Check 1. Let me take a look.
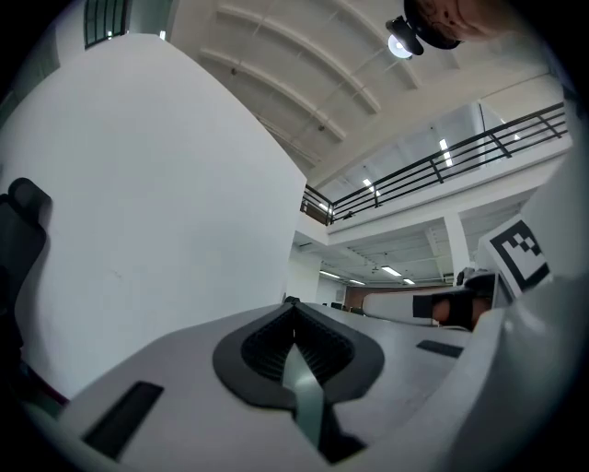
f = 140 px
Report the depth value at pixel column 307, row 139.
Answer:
442 centimeters from the camera.
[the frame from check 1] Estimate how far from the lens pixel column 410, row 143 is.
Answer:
Roughly 333 centimeters from the viewpoint.
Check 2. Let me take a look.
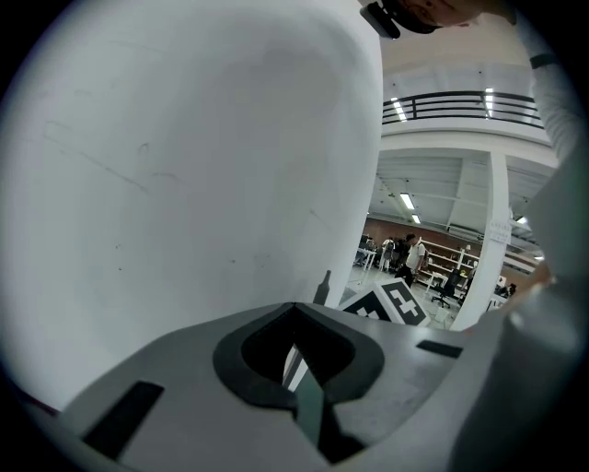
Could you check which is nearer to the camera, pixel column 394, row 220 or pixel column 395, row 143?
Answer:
Pixel column 395, row 143, by the look of it.
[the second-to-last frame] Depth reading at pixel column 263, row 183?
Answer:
83 centimeters.
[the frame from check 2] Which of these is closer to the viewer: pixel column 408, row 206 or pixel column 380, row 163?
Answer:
The closer one is pixel column 380, row 163.
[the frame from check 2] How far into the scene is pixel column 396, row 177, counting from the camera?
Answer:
Roughly 278 centimeters from the viewpoint.
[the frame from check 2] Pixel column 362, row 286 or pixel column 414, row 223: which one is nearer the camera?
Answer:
Going with pixel column 362, row 286.
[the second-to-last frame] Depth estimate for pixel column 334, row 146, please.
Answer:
Somewhere near 445 centimeters.
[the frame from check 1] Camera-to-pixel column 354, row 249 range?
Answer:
351 centimeters.
